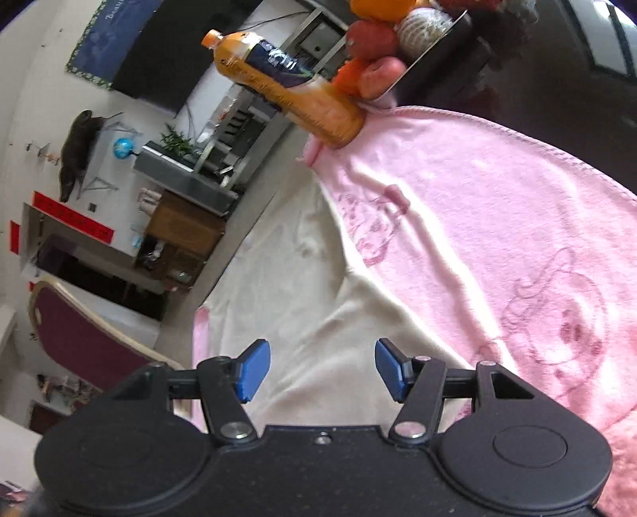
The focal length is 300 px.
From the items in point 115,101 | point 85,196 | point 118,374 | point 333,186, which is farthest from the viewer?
point 85,196

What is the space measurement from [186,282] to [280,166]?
144.6 cm

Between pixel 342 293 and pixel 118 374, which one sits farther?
pixel 118 374

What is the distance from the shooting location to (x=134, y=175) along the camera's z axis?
211.5 cm

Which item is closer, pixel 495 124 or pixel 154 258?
pixel 495 124

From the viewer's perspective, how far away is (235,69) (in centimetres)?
34.0

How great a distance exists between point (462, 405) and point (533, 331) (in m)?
0.067

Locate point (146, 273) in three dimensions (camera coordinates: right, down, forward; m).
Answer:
(-1.692, -0.014, 2.457)

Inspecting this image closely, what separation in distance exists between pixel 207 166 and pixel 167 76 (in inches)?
33.89

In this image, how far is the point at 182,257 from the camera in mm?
2408

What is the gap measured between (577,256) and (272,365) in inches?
13.75

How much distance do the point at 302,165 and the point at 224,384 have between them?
49.3 centimetres

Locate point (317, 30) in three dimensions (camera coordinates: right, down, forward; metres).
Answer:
(-0.054, -1.792, 1.620)

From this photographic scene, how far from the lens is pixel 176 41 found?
4.893ft

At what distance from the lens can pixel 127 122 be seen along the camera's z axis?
1813 millimetres

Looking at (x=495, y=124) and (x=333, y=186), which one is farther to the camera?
(x=333, y=186)

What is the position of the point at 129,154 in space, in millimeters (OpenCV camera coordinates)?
(-1609, -997, 1906)

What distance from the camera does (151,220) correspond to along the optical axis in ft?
6.891

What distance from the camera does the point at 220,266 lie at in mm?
2161

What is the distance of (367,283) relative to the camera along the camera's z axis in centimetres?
28.2

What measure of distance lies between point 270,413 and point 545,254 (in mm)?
328

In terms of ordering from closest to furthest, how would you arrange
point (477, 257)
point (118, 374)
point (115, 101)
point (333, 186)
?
1. point (477, 257)
2. point (333, 186)
3. point (118, 374)
4. point (115, 101)

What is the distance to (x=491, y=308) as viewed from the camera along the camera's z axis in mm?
187
